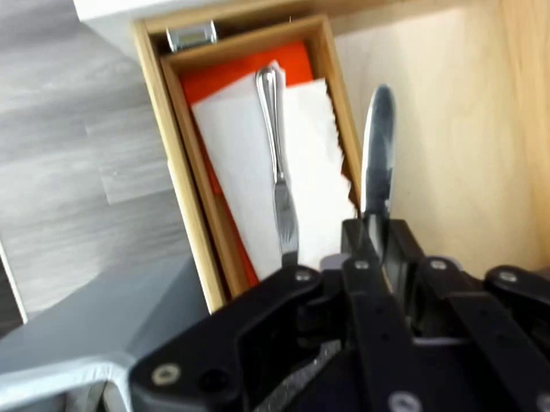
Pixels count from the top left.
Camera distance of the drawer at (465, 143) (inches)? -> 17.9 inches
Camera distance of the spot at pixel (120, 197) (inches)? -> 45.6 inches
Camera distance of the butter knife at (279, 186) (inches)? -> 17.0 inches
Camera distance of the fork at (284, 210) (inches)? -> 17.1 inches
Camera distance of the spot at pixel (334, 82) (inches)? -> 15.5 inches
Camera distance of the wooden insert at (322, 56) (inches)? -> 15.9 inches
